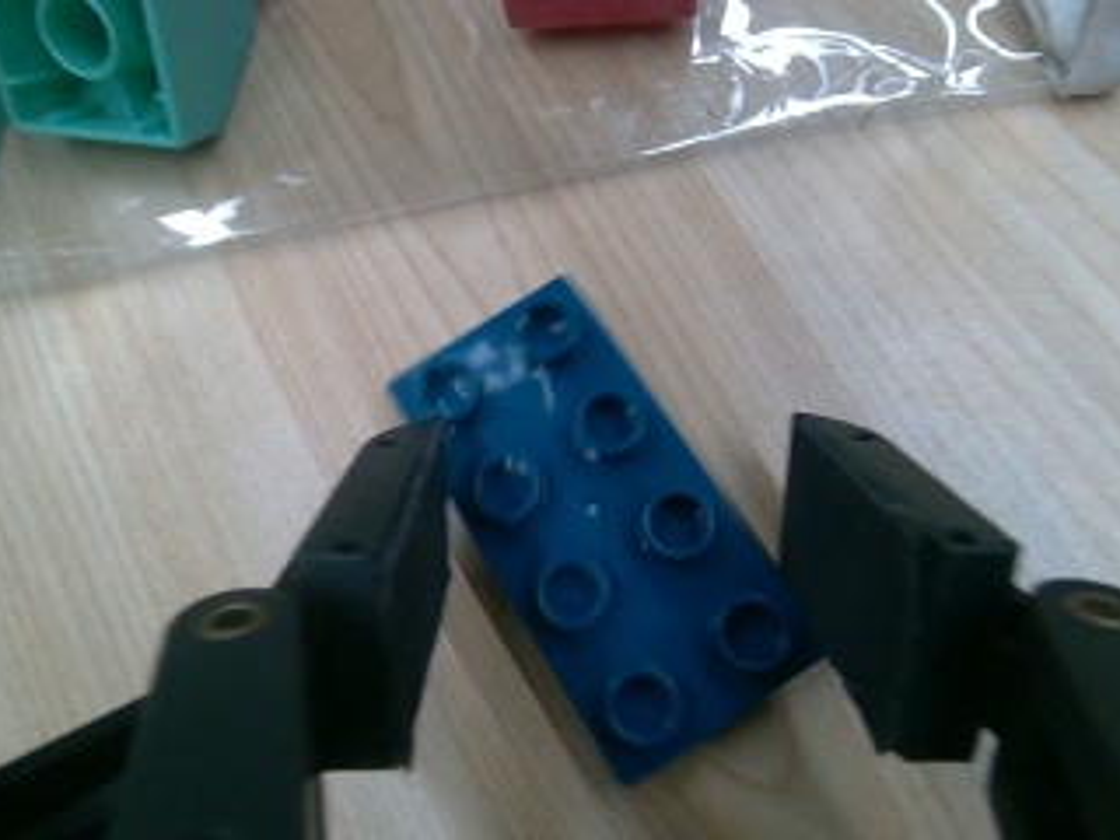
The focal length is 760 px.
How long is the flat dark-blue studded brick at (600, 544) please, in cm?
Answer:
6.5cm.
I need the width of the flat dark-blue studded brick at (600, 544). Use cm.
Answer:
3.3cm.
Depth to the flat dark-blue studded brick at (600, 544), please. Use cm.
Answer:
10.5cm.
